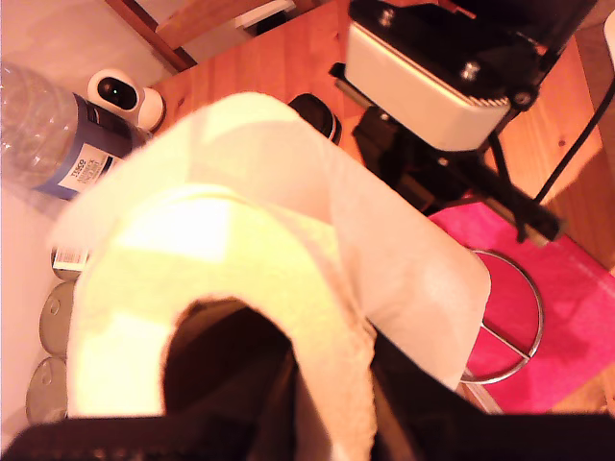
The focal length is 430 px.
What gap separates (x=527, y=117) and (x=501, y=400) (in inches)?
11.48

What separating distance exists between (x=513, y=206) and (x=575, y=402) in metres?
0.264

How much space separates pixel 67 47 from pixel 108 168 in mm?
296

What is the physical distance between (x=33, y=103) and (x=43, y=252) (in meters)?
0.231

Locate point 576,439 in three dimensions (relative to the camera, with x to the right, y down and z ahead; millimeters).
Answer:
(32, 25, 53)

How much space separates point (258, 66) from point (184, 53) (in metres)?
0.280

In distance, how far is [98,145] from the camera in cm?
61.6

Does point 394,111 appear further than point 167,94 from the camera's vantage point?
No

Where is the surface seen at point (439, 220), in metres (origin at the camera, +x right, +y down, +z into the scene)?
(0.141, -0.017, 0.488)

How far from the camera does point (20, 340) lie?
62.2 centimetres

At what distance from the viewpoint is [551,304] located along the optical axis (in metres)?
0.416

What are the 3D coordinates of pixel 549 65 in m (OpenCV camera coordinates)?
(0.124, -0.089, 0.230)

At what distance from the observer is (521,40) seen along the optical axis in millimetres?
205

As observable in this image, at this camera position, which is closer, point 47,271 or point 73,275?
point 73,275

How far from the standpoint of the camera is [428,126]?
0.176m

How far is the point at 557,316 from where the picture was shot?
16.17 inches

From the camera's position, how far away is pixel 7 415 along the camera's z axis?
23.36 inches

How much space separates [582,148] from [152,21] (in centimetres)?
75.7

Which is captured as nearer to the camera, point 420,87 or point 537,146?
point 420,87

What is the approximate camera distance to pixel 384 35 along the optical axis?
0.554 feet

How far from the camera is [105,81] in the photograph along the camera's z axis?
71.0cm

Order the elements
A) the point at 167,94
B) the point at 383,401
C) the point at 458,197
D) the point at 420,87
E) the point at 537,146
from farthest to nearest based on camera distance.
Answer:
1. the point at 167,94
2. the point at 537,146
3. the point at 458,197
4. the point at 420,87
5. the point at 383,401

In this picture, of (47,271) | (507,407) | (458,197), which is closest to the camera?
(458,197)
